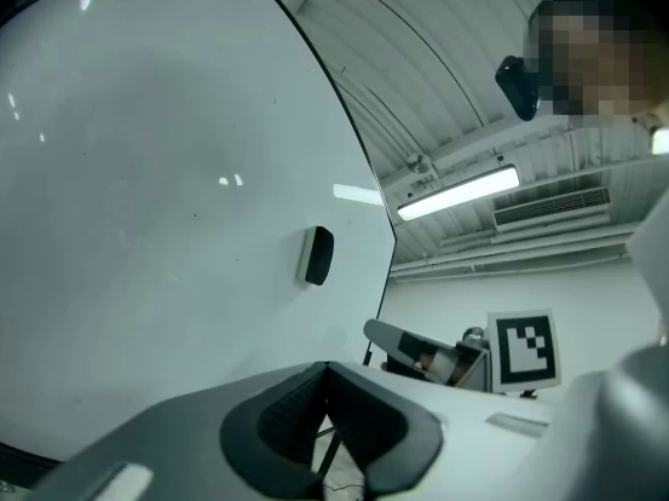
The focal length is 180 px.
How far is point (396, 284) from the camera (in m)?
2.93
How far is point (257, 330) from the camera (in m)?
0.27
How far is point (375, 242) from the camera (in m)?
0.64
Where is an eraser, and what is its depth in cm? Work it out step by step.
Pixel: (318, 257)
Edges: (311, 285), (321, 226)
Size in the image = √((321 - 311)² + (285 - 226)²) = 60 px
Physical size ≈ 11.2 cm
Depth = focal length × physical size / size in the image = 180 × 11.2 / 60 = 33.6 cm
